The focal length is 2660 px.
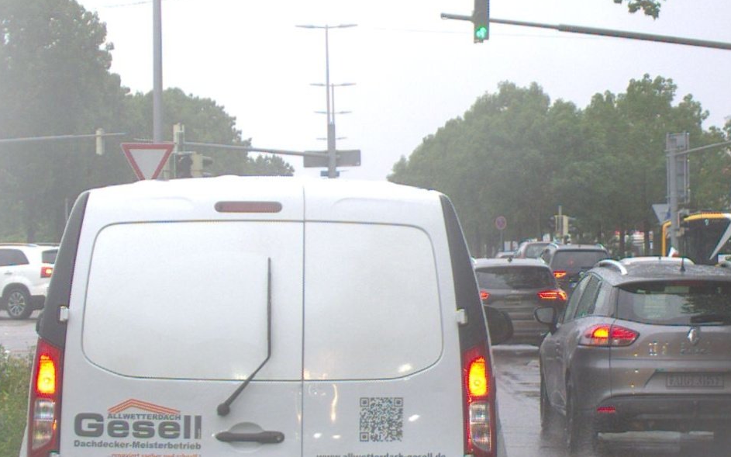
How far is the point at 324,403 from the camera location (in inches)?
349

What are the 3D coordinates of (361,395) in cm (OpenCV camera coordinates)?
(-1, 55, 887)

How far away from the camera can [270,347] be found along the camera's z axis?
886 centimetres

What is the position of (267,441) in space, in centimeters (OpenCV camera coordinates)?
(-33, 70, 884)

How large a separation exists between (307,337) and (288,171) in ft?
1.84

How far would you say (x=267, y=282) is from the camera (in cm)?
888

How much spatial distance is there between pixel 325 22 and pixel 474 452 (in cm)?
151

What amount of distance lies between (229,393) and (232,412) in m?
0.06

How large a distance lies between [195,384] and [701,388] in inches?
426

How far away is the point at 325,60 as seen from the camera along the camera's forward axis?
29.2 ft

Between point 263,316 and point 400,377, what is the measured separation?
50cm

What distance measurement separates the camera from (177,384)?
8841 millimetres

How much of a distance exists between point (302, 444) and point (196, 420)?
36cm

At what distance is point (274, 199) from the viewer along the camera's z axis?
8.97 metres

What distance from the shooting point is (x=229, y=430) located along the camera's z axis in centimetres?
885

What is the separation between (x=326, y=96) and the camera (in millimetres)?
8923

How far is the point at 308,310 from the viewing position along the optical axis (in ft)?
29.1

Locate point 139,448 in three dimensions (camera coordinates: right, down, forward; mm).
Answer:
(-758, 732, 8869)
